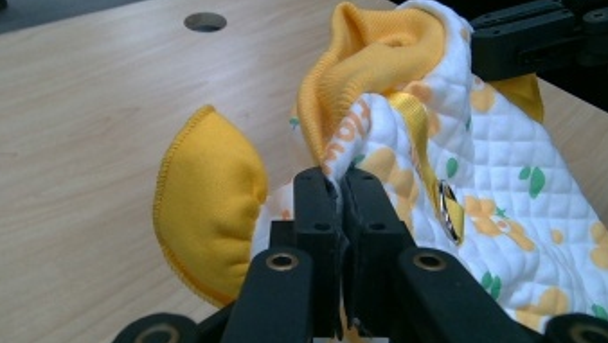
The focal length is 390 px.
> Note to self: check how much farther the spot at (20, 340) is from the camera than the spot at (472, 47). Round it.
3 cm
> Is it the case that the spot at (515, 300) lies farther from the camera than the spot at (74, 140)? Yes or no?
no
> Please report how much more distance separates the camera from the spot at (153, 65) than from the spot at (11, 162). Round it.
10 cm
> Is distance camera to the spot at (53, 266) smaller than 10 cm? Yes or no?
no
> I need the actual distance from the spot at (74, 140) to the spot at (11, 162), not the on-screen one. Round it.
5 cm
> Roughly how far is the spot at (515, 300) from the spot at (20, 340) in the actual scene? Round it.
24 cm
